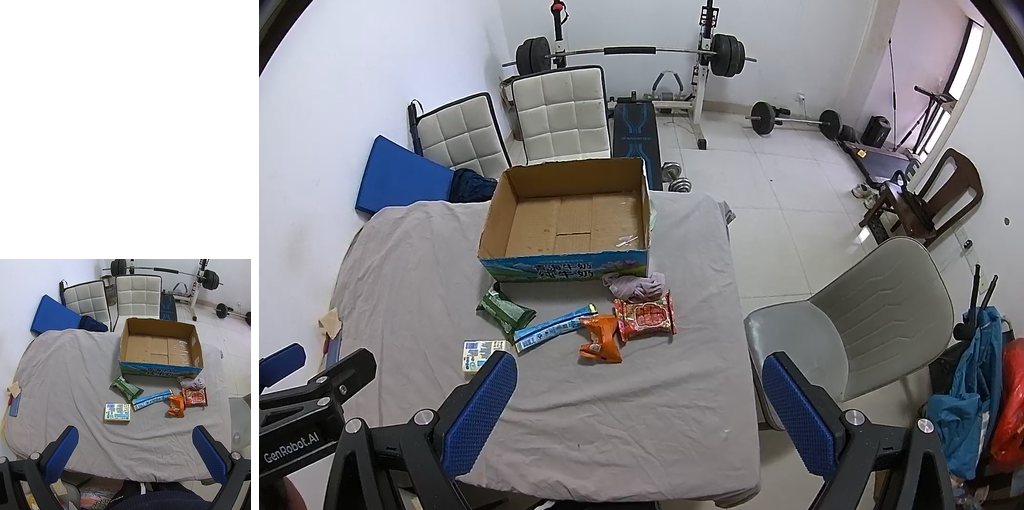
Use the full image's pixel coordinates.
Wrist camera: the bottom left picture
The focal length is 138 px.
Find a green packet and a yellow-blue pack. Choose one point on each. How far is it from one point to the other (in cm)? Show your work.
Green packet: at (126, 388), depth: about 46.4 cm
Yellow-blue pack: at (118, 412), depth: about 43.2 cm
Gap in the image plane: about 8.0 cm
Depth gap = 46.4 - 43.2 = 3.2 cm
Straight-line distance = sqrt(gap in the image plane^2 + depth gap^2) = sqrt(8.0^2 + 3.2^2) = 8.6 cm
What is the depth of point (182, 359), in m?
0.52
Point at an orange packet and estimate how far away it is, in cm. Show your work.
Location: (176, 406)
Opposite edges: (176, 416), (177, 394)
Apparent size = sqrt((177 - 176)^2 + (416 - 394)^2) = 22 px
True size: about 7.4 cm
Depth = focal length * true size / apparent size = 138 * 7.4 / 22 = 46.4 cm
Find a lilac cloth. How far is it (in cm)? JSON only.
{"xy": [191, 382], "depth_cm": 46.4}
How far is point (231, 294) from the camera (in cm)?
150.5
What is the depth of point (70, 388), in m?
0.47
